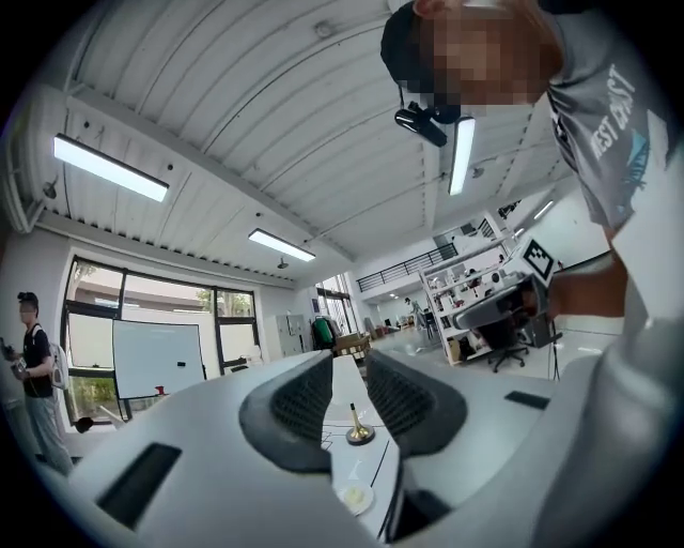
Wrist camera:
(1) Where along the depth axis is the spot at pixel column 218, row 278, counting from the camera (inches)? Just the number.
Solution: 105.5
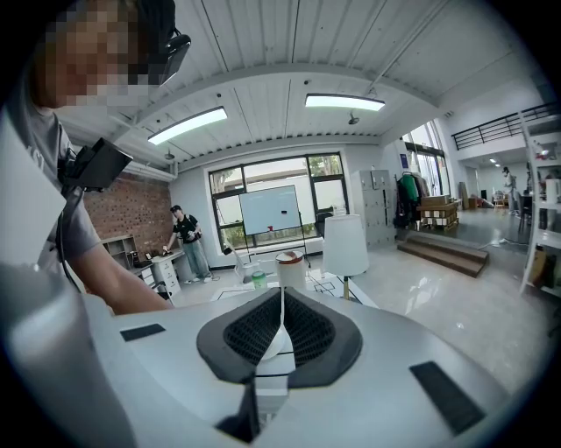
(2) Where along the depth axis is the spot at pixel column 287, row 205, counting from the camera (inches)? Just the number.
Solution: 106.7
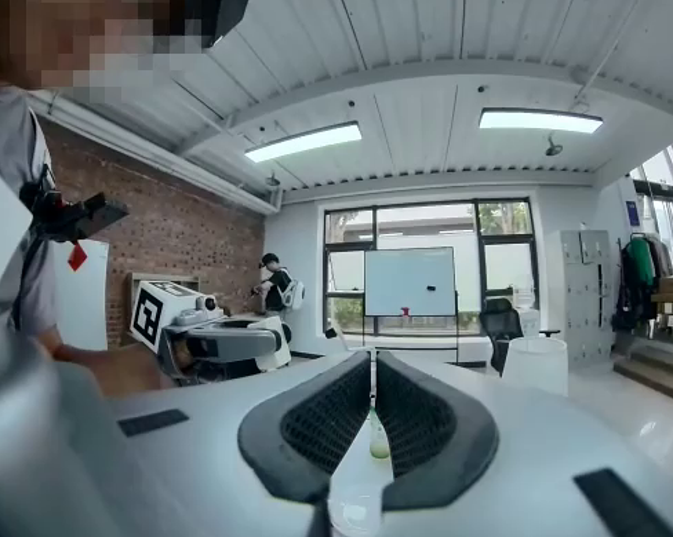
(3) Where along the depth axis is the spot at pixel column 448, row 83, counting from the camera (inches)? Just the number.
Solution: 40.0
